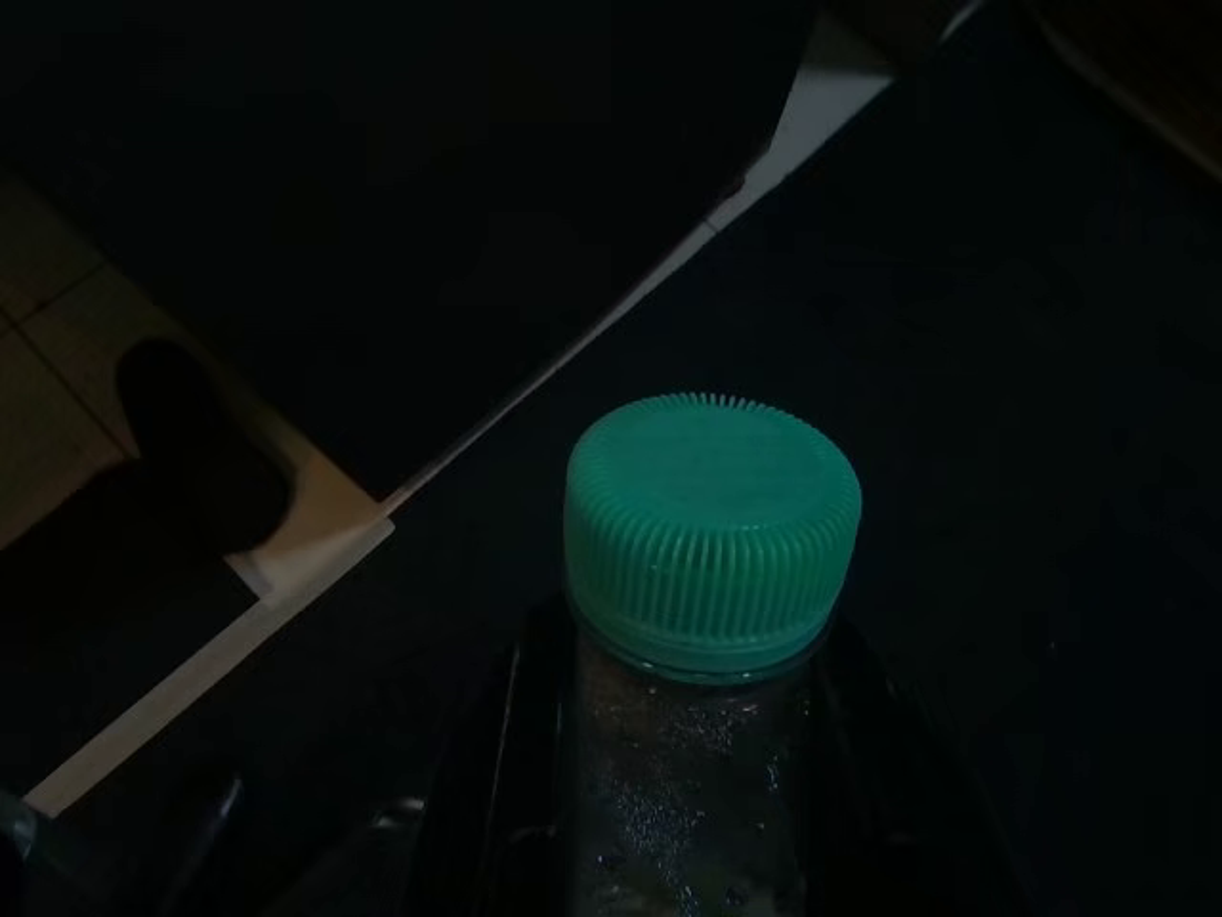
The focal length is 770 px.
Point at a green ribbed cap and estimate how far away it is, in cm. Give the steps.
Pixel: (711, 505)
Edges: (566, 537), (854, 537)
Size in pixels = 854 - 566 = 288 px
True size ~ 2.7 cm
Depth = focal length * true size / size in pixels = 770 * 2.7 / 288 = 7.2 cm
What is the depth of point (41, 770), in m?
0.626
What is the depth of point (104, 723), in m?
0.637
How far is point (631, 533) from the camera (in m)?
0.067
